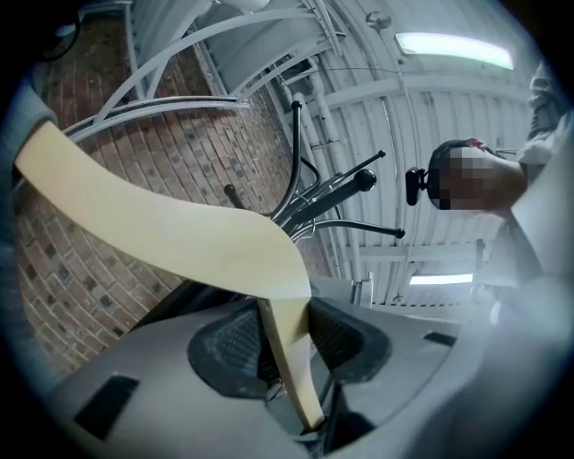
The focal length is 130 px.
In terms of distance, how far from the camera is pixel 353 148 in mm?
1267

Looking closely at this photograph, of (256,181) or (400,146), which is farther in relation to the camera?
(400,146)

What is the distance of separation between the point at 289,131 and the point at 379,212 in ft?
4.760

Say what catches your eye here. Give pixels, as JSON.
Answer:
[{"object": "hanger", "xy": [171, 225]}]

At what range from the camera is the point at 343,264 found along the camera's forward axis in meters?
1.850

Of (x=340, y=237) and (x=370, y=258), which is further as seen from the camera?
(x=370, y=258)

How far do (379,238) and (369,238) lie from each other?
0.159m

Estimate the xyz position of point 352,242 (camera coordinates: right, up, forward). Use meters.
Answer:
(0.762, -0.147, 1.573)

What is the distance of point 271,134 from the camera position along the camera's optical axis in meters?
0.966

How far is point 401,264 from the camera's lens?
72.53 inches

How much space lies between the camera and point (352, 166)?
139.2 cm

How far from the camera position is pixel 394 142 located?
3.415ft

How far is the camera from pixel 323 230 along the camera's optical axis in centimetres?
172.3

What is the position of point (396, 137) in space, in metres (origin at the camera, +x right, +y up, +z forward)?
(1.088, 0.950, 1.002)

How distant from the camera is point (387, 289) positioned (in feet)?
7.548

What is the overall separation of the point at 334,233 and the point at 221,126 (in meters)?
1.500

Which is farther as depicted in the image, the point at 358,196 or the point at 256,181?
the point at 358,196

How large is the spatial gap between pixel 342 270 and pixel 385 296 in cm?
162.4
